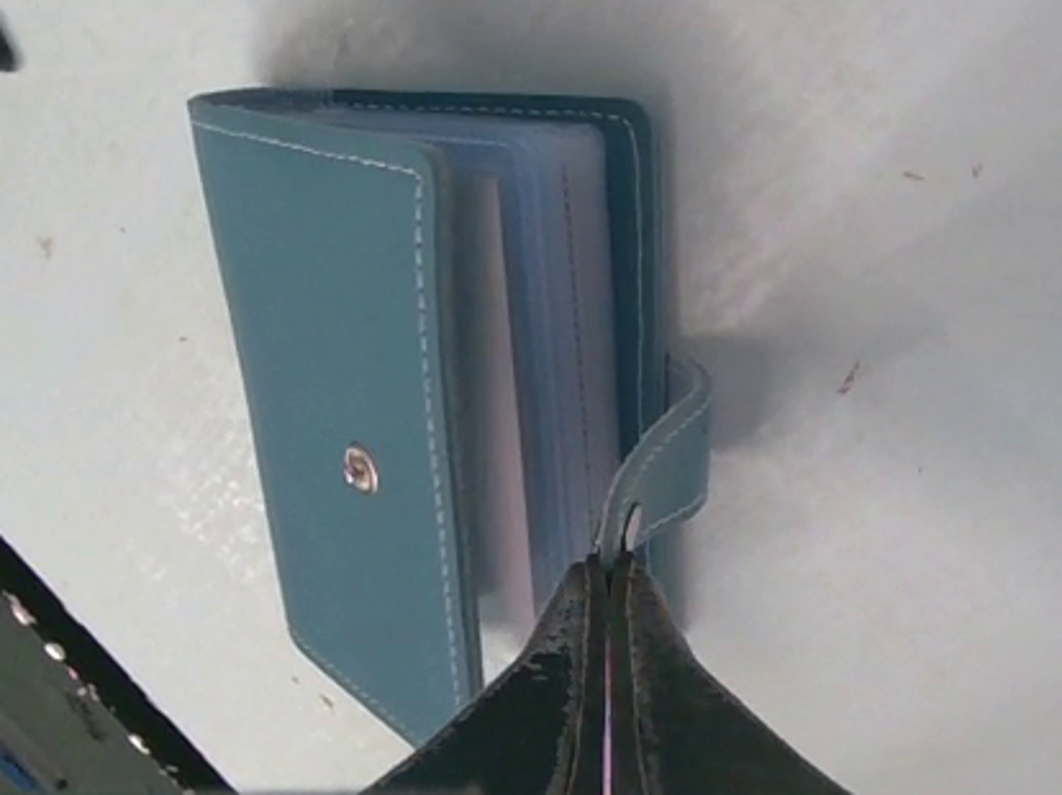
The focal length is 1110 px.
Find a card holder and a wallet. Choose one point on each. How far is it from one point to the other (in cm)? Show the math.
Card holder: pixel (327, 191), depth ≈ 16.0 cm
Wallet: pixel (478, 406), depth ≈ 16.2 cm
Offset across the image ≈ 3.8 cm
Depth offset = 16.2 − 16.0 = 0.2 cm
Straight-line distance = √(offset across the image² + depth offset²) = √(3.8² + 0.2²) = 3.8 cm
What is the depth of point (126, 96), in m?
0.206
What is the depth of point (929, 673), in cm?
19.5
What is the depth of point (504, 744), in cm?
8.6
